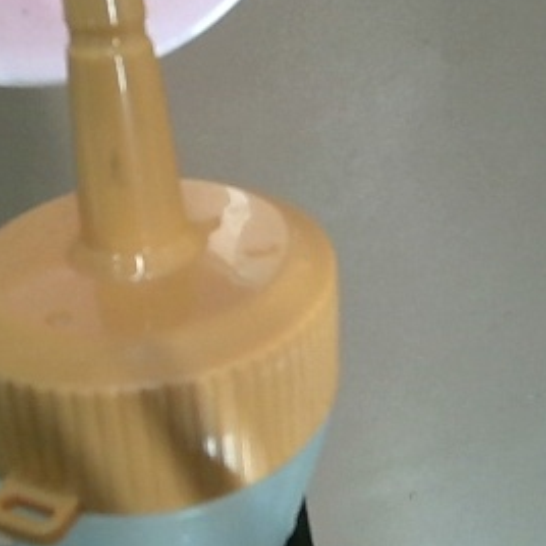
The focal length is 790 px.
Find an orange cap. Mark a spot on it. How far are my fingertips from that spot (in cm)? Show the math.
Where the fingertips would meet: at (193, 518), depth ≈ 16.4 cm
Orange cap: at (139, 331), depth ≈ 8.0 cm
Ahead = object depth − fingertip depth = 8.0 − 16.4 = -8.4 cm
Right of the fingertips ≈ 0.0 cm
Down from the fingertips ≈ -5.0 cm
Distance = √(ahead² + right² + down²) = √((-8.4)² + 0.0² + (-5.0)²) = 9.8 cm
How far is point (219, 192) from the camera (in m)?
0.101
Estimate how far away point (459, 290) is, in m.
0.379
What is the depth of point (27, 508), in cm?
8.0
